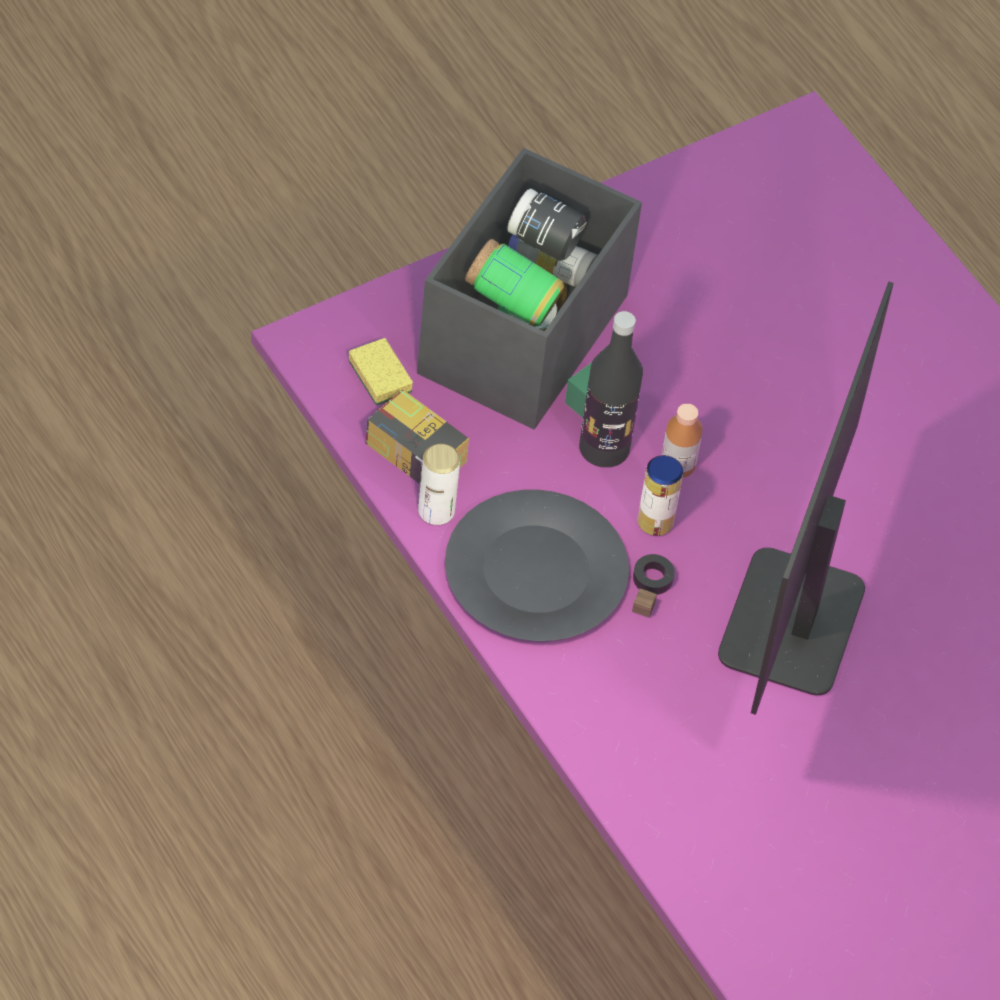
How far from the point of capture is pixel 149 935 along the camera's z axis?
576.4 cm

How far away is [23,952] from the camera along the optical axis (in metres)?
5.730

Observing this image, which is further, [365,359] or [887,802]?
[365,359]

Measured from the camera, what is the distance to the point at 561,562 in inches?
205.46

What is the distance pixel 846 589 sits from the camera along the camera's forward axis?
17.125 ft

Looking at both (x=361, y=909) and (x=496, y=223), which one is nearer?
(x=496, y=223)

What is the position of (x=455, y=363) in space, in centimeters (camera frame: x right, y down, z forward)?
(-6.6, -20.1, 533.8)

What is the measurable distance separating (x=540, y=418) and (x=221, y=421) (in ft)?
3.767

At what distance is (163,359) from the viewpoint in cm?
644.2

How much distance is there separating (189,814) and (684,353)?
1.158 metres

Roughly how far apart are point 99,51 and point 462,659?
4.966 feet

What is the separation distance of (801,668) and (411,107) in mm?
2050

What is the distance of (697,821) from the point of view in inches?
196.28

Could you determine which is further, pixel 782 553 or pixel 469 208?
pixel 469 208

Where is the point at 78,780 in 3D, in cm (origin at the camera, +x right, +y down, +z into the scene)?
(-68.9, 45.8, 592.2)

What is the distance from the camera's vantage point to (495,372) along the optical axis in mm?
5305

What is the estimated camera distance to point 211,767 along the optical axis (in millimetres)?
5955
